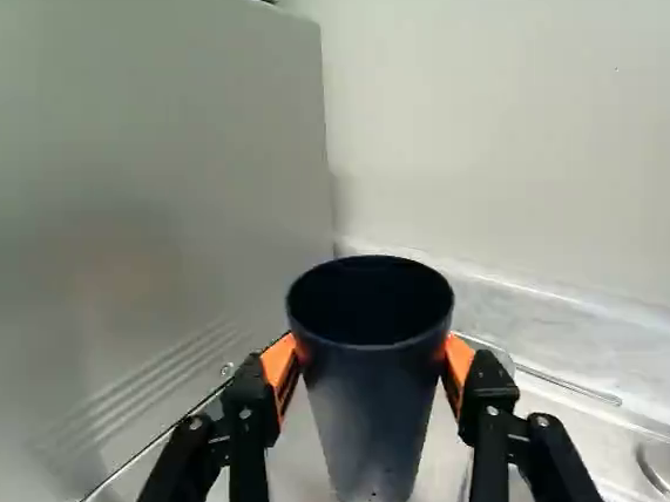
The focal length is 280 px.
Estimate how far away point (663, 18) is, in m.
0.191
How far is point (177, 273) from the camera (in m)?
0.196
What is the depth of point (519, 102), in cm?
25.8
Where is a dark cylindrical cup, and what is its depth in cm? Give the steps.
Position in the image: (369, 314)
Edges: (358, 257), (415, 479)
Size in pixels = sqrt((415 - 358)**2 + (479 - 257)**2) = 229 px
True size ~ 14.8 cm
Depth = focal length * true size / size in pixels = 280 * 14.8 / 229 = 18.1 cm
